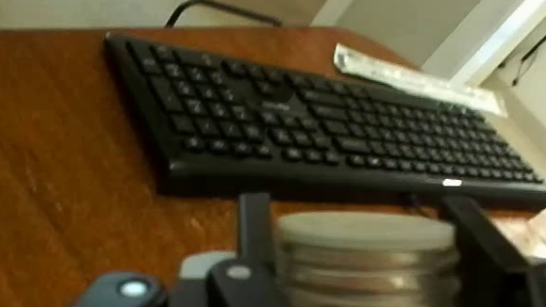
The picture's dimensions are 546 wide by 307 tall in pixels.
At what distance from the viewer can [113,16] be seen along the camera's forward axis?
6.846 feet

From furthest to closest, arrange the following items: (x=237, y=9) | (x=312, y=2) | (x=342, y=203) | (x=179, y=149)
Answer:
(x=312, y=2)
(x=237, y=9)
(x=342, y=203)
(x=179, y=149)

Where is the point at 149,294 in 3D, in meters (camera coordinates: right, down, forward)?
(-0.021, 0.024, 0.115)

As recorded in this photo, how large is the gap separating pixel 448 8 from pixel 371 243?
233.9cm

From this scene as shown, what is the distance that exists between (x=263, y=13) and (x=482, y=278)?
264.0 centimetres

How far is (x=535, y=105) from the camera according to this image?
10.812 feet

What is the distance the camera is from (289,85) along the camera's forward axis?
559 millimetres

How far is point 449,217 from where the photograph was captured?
16.4 centimetres

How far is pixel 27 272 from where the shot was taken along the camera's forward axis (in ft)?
1.027

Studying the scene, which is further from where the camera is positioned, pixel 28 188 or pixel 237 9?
pixel 237 9

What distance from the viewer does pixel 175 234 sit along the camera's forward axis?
0.386m

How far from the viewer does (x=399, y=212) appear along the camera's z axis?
545 millimetres

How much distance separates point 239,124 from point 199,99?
0.032m

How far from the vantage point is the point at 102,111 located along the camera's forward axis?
425mm

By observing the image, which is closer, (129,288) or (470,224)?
(129,288)

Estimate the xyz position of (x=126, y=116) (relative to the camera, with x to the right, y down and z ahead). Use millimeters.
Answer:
(-94, -24, 436)

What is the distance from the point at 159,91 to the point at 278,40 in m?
0.228
